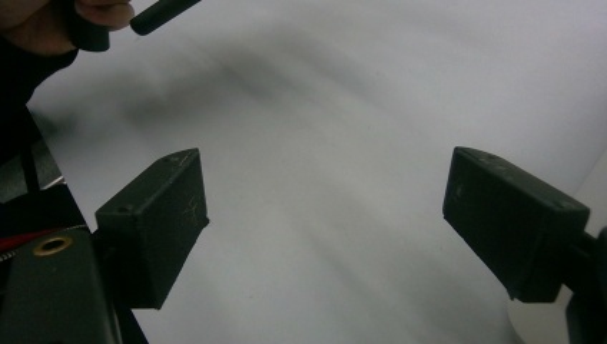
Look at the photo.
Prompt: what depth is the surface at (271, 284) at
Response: 17.8 centimetres.

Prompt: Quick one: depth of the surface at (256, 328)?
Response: 16.7 centimetres.

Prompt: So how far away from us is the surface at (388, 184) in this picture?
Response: 20.2 centimetres.

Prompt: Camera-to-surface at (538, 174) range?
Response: 18.8 centimetres.

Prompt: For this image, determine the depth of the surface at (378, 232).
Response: 18.5 centimetres.

